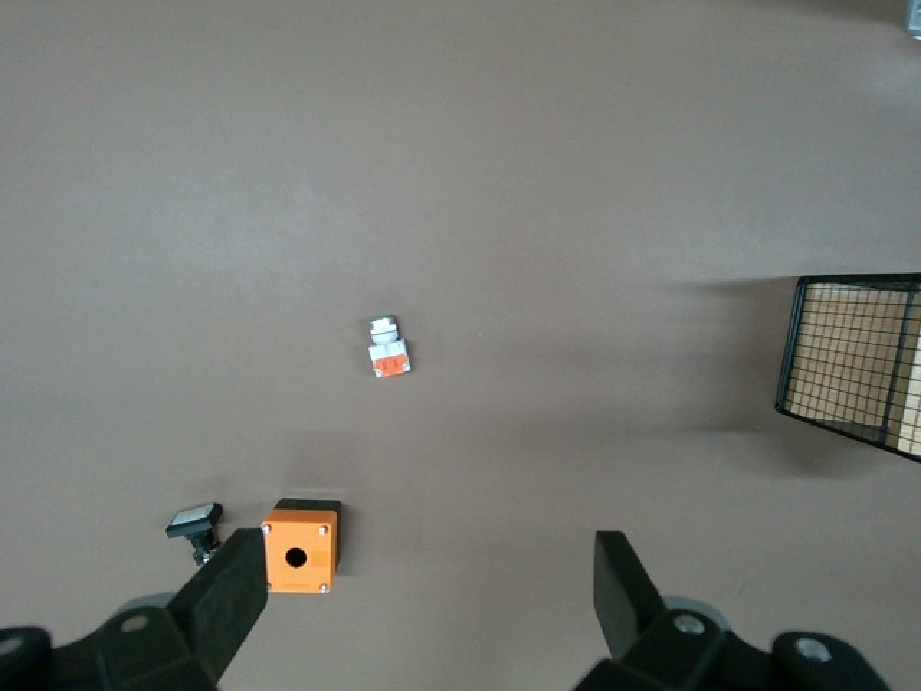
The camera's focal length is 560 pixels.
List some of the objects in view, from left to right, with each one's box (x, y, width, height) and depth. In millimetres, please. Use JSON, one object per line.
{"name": "orange box", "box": [262, 500, 79, 93], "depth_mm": 576}
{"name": "small white orange bottle", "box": [368, 315, 44, 64], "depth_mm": 594}
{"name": "black wire basket", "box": [776, 274, 145, 187], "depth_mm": 547}

